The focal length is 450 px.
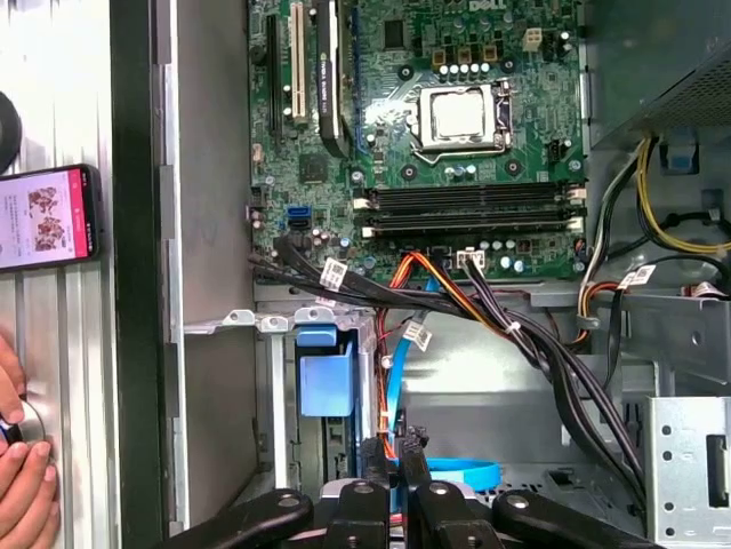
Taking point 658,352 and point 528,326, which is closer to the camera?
point 658,352

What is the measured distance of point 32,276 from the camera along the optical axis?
0.38 m

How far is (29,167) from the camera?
0.38 metres

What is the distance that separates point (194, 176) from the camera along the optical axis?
0.25 meters

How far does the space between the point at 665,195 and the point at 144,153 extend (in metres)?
0.34

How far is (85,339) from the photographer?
0.38 m

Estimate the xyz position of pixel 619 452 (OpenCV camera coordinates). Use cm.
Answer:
(12.6, 8.4, 22.0)

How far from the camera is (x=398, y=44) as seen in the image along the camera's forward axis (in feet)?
1.10

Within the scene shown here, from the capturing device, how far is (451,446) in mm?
346

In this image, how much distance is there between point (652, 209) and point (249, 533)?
346mm

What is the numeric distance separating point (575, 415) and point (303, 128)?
265 millimetres

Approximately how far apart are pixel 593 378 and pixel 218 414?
0.22 m

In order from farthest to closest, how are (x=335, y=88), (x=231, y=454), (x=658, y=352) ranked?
1. (x=231, y=454)
2. (x=335, y=88)
3. (x=658, y=352)

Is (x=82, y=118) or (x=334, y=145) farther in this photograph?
(x=82, y=118)

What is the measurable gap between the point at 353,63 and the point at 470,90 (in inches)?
3.40

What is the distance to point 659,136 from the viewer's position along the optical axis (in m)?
0.30

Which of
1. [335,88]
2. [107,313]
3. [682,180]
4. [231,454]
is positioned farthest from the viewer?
[107,313]

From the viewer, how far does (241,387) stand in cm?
32.3

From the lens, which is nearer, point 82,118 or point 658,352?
point 658,352

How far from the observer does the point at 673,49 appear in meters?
0.22

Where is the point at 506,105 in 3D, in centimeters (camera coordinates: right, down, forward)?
(10.4, -12.7, 32.7)

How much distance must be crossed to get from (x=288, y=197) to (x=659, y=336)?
0.833 feet

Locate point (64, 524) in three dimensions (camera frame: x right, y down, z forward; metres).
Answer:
(-0.254, 0.207, 0.380)
